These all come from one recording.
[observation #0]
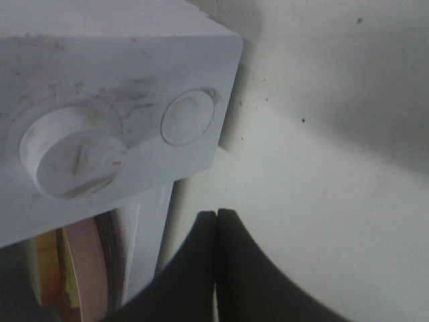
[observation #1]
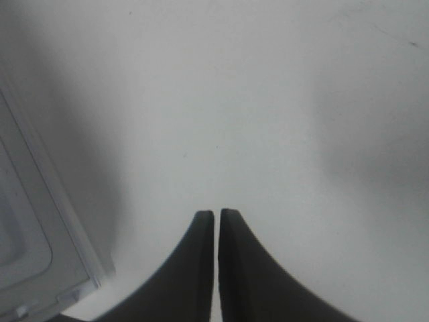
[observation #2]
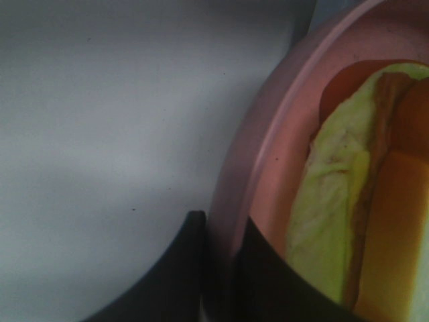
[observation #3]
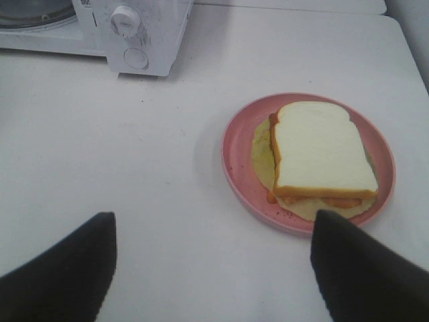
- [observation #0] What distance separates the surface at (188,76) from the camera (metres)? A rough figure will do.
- The depth is 0.16 m.
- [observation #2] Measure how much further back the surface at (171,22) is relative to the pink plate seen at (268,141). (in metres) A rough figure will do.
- My estimate is 0.13 m.
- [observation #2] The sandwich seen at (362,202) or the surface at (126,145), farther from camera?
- The more distant is the surface at (126,145).
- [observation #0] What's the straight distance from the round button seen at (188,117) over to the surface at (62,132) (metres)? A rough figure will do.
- Straight line: 0.07 m.
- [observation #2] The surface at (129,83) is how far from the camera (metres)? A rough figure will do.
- Maybe 0.21 m.
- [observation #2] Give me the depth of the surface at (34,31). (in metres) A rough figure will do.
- Somewhere near 0.18 m.
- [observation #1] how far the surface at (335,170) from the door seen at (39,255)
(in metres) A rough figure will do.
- About 0.24 m apart.
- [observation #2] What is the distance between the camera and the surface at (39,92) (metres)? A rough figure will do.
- Its depth is about 0.18 m.
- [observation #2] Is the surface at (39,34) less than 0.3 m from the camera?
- yep
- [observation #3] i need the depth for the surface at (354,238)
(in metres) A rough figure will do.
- It's roughly 0.09 m from the lens.
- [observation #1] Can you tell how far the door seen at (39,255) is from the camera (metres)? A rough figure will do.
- It's 0.28 m away.
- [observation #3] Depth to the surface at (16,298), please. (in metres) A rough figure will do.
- It's roughly 0.07 m from the lens.
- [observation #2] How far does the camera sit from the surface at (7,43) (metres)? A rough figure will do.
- Around 0.17 m.
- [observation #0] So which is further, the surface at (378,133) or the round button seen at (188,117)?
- The round button seen at (188,117) sits farther back.
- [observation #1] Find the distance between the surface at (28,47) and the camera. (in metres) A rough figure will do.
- 0.32 m.
